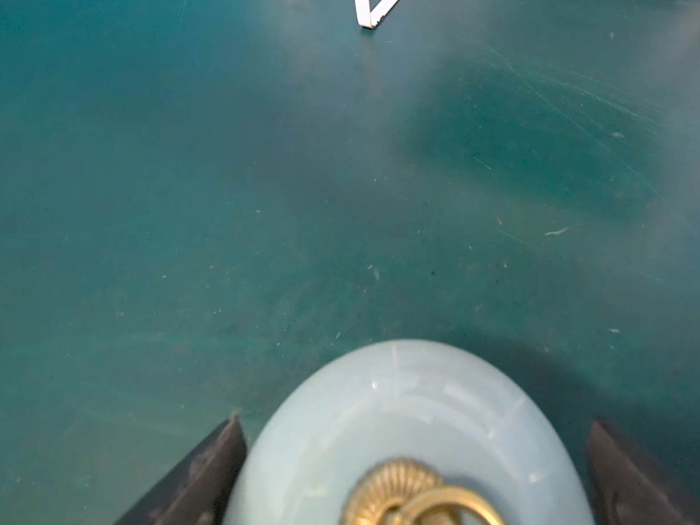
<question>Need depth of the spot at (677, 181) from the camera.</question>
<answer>20.5 cm</answer>
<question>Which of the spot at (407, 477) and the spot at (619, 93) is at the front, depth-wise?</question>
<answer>the spot at (407, 477)</answer>
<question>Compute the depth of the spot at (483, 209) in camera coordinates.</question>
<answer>21.6 cm</answer>
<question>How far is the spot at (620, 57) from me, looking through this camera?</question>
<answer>26.9 cm</answer>
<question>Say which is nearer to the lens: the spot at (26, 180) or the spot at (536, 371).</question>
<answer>the spot at (536, 371)</answer>
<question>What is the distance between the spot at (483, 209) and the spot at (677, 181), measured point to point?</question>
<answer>12.1 cm</answer>
